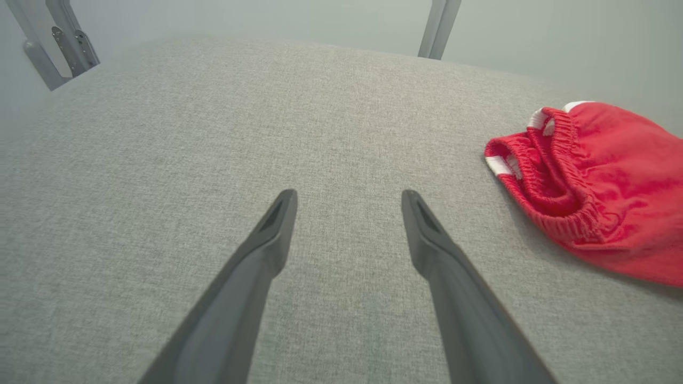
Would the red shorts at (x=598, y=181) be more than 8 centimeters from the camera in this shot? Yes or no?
Yes

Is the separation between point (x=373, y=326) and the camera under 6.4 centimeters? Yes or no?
No

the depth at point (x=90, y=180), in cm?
17.8 centimeters

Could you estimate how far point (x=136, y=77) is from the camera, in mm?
283 millimeters

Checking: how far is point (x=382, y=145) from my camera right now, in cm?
22.6 centimeters

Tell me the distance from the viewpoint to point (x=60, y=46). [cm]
67.9 centimeters

